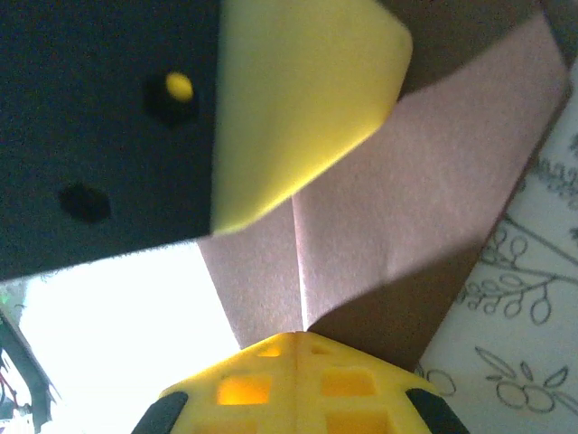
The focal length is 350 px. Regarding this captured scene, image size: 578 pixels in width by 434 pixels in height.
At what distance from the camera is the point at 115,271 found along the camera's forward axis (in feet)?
0.500

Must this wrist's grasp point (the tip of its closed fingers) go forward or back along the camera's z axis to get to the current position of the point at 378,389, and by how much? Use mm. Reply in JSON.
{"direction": "back", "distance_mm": 28}

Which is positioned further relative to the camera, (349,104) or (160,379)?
(160,379)

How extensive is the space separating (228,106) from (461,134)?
43mm

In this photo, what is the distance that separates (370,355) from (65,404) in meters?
0.270

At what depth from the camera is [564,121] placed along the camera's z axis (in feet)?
0.171

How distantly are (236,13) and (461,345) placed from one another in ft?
0.226

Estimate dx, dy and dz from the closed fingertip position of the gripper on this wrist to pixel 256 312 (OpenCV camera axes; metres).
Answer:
(-0.012, -0.008, 0.009)

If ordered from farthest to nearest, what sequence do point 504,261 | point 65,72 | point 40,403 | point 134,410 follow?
point 40,403, point 134,410, point 504,261, point 65,72

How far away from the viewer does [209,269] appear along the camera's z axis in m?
0.111

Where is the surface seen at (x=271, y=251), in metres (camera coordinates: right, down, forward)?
(-0.005, 0.009, 0.093)

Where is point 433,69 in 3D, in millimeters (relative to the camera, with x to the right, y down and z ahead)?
(25, -25, 60)

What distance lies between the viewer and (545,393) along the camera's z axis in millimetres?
62

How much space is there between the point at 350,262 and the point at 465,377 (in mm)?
32

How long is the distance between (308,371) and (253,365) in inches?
0.46

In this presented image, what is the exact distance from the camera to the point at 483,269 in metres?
0.063

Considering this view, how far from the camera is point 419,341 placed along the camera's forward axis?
7.3 centimetres

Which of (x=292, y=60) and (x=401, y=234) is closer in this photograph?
(x=292, y=60)

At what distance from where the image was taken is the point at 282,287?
0.094m

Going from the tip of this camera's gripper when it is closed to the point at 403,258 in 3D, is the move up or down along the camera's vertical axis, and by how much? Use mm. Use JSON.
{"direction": "up", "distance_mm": 27}

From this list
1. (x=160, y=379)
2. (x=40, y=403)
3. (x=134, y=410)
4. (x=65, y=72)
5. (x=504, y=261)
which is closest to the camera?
(x=65, y=72)

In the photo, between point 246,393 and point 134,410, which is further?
point 134,410

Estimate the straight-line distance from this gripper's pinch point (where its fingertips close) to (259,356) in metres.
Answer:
0.019

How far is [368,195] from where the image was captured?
7.3 centimetres

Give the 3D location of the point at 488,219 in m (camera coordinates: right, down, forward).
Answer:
(0.034, 0.000, 0.060)

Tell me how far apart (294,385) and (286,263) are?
32 millimetres

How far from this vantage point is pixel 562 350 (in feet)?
0.193
